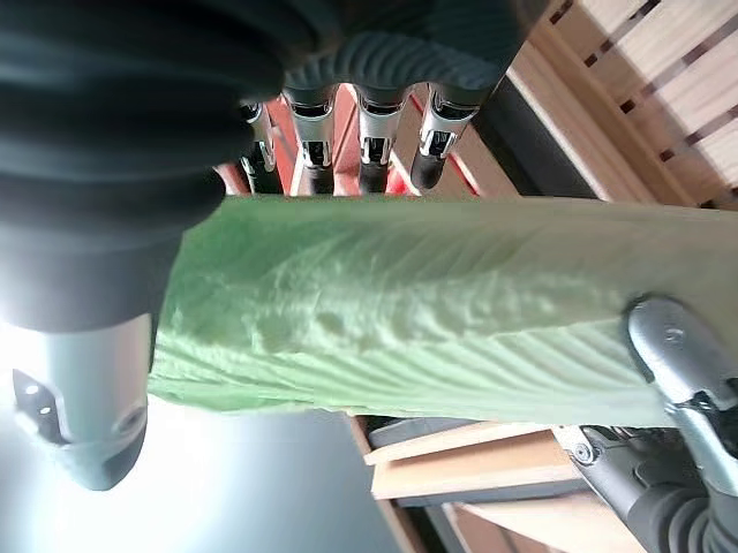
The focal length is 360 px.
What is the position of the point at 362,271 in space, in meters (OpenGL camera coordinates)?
(0.003, 0.006, -0.094)

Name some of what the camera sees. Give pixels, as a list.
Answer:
- green ribbed leaf [403, 312]

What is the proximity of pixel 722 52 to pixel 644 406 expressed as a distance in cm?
54.4

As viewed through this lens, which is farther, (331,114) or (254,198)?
(331,114)

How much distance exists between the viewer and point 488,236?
9.9 cm

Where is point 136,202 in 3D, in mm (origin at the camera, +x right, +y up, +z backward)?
(-28, 12, -49)

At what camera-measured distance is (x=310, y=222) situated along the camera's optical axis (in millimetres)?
98

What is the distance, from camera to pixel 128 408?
0.066m

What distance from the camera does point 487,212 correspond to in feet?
0.341

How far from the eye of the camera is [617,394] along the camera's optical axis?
3.84 inches

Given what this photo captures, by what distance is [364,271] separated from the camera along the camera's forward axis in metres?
0.094

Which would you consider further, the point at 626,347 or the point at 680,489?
the point at 680,489

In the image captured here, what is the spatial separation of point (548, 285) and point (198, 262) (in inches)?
3.52

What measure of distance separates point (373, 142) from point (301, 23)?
10.5 centimetres

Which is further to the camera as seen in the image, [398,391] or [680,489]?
[680,489]

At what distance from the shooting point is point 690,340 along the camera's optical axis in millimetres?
86

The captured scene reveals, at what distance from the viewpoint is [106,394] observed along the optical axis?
2.36 inches

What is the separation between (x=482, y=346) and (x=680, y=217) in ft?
0.267
